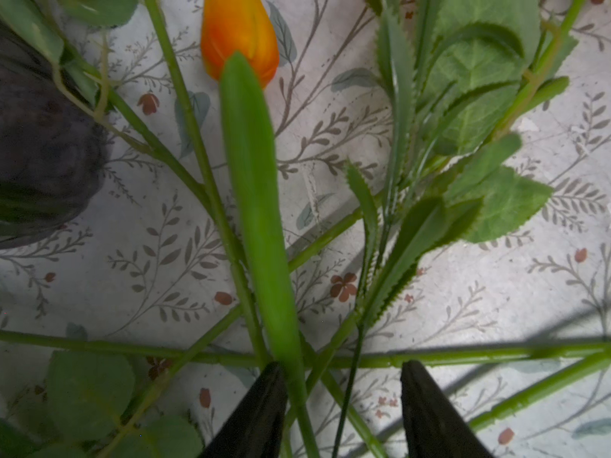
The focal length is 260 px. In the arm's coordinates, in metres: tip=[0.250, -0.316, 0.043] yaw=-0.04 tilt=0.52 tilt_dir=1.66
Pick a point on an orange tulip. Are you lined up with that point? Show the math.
Orange tulip: at (239, 39)
Where the gripper would land: (344, 343)
Offset right in the picture ≈ -0.041 m
Offset up in the picture ≈ 0.122 m
Picture right, in the arm's axes = (cos(yaw), sin(yaw)) = (cos(-0.04), sin(-0.04)) = (0.999, -0.040)
Picture up, in the arm's axes = (-sin(yaw), cos(yaw)) = (0.040, 0.999)
Move = offset right × picture right + offset up × picture up = -0.041 × (0.999, -0.040) + 0.122 × (0.040, 0.999) = (-0.036, 0.124) m
Goal = tip + move = (0.250, -0.316) + (-0.036, 0.124) = (0.214, -0.192) m
Length of the move = √((-0.036)² + 0.124²) = 0.129 m
Lined up (within 0.02 m)? 0.129 ≥ 0.02, so no
